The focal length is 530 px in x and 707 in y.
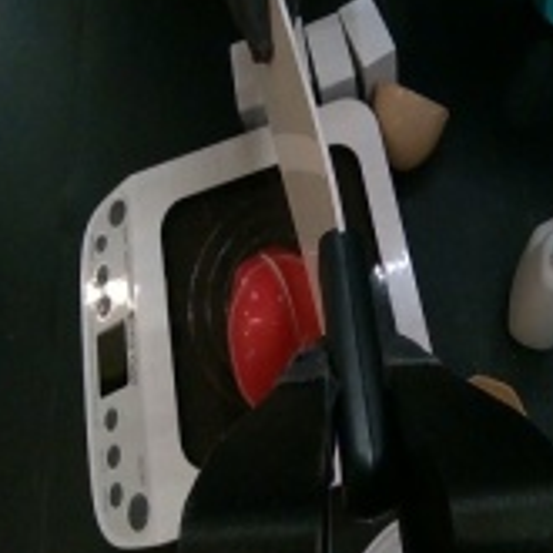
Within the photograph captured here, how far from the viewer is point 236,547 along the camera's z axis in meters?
0.072

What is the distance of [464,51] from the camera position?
346 millimetres

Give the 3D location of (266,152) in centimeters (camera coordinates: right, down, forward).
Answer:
(-0.5, -5.5, 31.4)

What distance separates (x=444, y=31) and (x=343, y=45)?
0.084 m

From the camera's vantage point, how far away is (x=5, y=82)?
435mm

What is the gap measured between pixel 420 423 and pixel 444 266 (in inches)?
9.02

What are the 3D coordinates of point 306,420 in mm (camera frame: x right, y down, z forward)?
(5, 19, 93)

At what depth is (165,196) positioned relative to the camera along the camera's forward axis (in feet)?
1.045

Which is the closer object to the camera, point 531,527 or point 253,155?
point 531,527

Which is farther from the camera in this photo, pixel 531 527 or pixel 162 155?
pixel 162 155

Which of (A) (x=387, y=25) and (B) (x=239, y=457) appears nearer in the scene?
(B) (x=239, y=457)

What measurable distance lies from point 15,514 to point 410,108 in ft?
0.949

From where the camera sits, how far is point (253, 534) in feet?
0.237

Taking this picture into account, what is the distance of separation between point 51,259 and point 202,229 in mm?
124

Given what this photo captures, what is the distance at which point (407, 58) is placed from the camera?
0.354 m

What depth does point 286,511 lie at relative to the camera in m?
0.073

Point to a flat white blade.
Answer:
[306,139]

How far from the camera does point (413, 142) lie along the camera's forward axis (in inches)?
11.94

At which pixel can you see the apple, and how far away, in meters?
(269, 320), 0.248 meters
